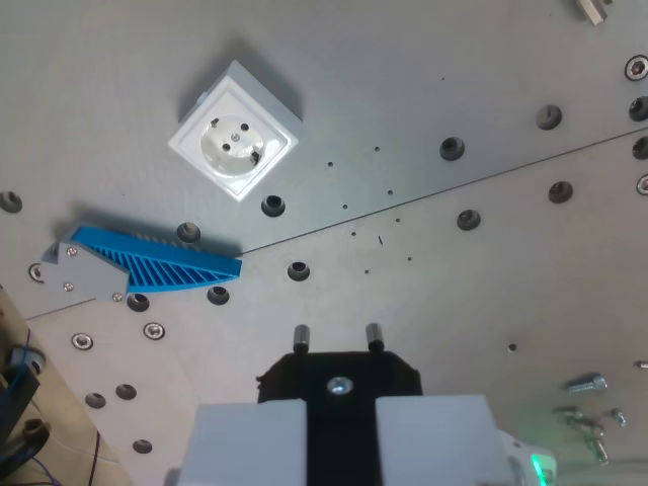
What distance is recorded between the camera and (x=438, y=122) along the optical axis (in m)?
0.442

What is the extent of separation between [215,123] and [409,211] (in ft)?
0.533

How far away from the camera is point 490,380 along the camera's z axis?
556 mm

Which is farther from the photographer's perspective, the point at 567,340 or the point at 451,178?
the point at 567,340

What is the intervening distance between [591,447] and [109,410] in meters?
0.442

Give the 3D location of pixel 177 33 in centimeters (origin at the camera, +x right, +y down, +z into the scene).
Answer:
(-9.1, -14.5, 40.8)

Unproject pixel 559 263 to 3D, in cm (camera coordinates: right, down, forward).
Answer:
(19.0, 0.4, 50.1)

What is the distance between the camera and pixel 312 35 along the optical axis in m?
0.411

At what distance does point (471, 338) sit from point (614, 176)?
0.557 feet

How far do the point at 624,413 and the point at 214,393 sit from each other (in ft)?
1.222

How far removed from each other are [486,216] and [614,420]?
254mm

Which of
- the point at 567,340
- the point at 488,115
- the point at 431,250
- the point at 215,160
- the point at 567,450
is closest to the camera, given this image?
the point at 215,160

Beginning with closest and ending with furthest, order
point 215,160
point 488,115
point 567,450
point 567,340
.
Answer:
point 215,160, point 488,115, point 567,340, point 567,450

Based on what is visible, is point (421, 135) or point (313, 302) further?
point (313, 302)

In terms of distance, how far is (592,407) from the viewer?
57.5 centimetres

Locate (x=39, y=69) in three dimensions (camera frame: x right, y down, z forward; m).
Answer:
(-0.183, -0.125, 0.418)

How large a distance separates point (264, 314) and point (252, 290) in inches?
1.00

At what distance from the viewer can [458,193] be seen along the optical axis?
0.469 meters

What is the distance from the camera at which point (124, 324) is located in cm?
52.0

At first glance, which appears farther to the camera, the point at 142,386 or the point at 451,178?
the point at 142,386

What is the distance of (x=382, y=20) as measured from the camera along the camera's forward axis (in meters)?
0.408

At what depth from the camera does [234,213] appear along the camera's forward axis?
0.472 metres

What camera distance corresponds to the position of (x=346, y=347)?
0.534 metres
